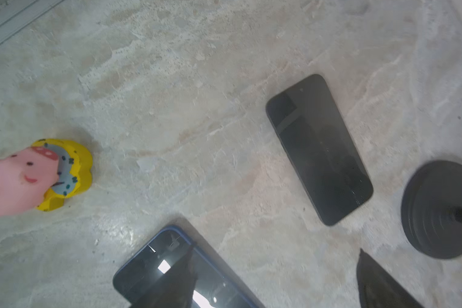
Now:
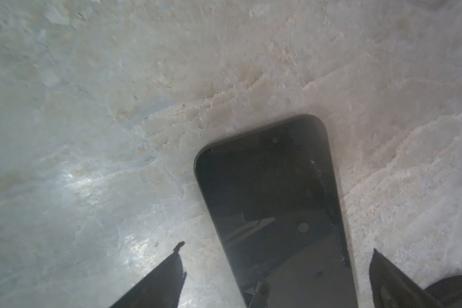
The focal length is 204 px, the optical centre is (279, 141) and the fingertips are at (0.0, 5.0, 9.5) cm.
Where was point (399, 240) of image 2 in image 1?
[385, 141]
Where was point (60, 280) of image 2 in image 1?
[208, 188]
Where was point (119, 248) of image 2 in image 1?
[234, 165]
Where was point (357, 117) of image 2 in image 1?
[339, 73]
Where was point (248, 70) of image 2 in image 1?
[280, 62]
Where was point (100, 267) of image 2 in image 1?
[225, 178]
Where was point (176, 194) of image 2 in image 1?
[258, 130]
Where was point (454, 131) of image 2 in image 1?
[395, 70]
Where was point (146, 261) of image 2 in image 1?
[247, 171]
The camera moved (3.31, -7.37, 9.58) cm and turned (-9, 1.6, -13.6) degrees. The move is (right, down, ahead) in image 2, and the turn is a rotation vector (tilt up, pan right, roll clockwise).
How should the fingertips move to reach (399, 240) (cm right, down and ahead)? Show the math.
Same point in image 1: (385, 141)
Lens distortion: small
Without the rotation = (385, 141) rotated by (9, -1.6, 13.6) degrees = (379, 133)
Parallax in y = 133 − 240 = -107 px
Pixels from centre = 133 − 141 = -8 px
Depth = (focal length × move down − pixels from centre × move ahead) / parallax = (204 × (-7.37) − (-8) × 9.58) / (-107) = (-1503.48 − (-76.64)) / (-107) = -1426.84 / (-107) = 13.3 cm
Right of the camera ≈ 7.8 cm
Down from the camera ≈ 6.1 cm
From the fingertips = (right, down, depth) − fingertips = (7.8, 6.1, 13.3) − (0.0, 5.0, 9.5) = (7.8, 1.1, 3.8) cm
If I closed now, would that point be between the fingertips? no
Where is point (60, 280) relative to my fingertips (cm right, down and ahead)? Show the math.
Same point in image 1: (208, 188)
Lens distortion: small
Without the rotation = (208, 188) rotated by (9, -1.6, 13.6) degrees = (198, 137)
Parallax in y = 137 − 280 = -143 px
Pixels from centre = 137 − 141 = -4 px
Depth = (focal length × move down − pixels from centre × move ahead) / parallax = (204 × (-7.37) − (-4) × 9.58) / (-143) = (-1503.48 − (-38.32)) / (-143) = -1465.16 / (-143) = 10.2 cm
Right of the camera ≈ -11.1 cm
Down from the camera ≈ 6.5 cm
From the fingertips = (right, down, depth) − fingertips = (-11.1, 6.5, 10.2) − (0.0, 5.0, 9.5) = (-11.1, 1.5, 0.7) cm
If I closed now, would that point be between the fingertips? no
